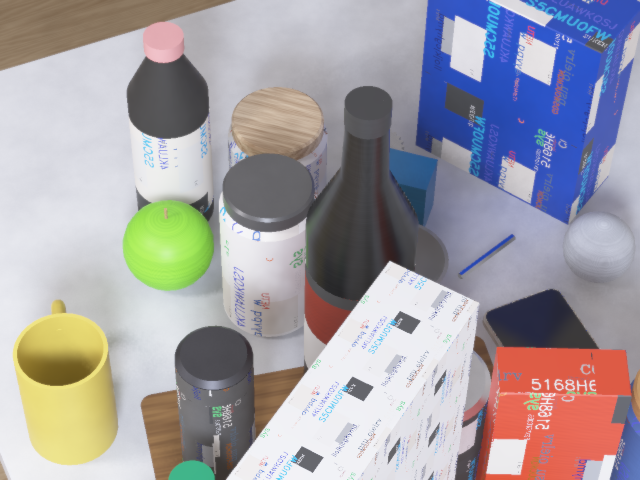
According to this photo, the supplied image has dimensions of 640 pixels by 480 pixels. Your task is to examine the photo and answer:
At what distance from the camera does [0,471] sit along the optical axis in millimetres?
2066

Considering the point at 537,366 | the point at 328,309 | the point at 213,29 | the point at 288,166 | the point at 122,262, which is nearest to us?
the point at 537,366

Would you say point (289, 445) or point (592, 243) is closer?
point (289, 445)

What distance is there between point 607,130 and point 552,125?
5.7 cm

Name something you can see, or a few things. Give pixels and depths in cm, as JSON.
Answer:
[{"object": "can", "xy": [215, 397], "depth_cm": 112.8}]

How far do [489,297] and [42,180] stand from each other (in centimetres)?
38.4

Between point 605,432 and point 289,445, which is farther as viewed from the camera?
point 605,432

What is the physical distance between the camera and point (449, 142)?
1.415 meters

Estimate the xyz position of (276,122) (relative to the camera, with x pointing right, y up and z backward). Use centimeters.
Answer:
(-3.4, 9.2, -132.8)

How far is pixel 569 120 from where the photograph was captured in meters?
1.309

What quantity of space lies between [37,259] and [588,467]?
48.1cm

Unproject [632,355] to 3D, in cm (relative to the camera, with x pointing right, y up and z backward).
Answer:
(24.0, -8.9, -130.7)

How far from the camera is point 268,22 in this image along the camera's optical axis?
5.058ft

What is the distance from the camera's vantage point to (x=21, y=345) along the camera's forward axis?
119.3cm

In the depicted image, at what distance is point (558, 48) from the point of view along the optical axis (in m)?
1.266

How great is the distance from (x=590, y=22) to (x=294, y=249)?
0.913 feet

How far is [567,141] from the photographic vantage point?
1326 millimetres

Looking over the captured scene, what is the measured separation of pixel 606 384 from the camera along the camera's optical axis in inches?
42.60
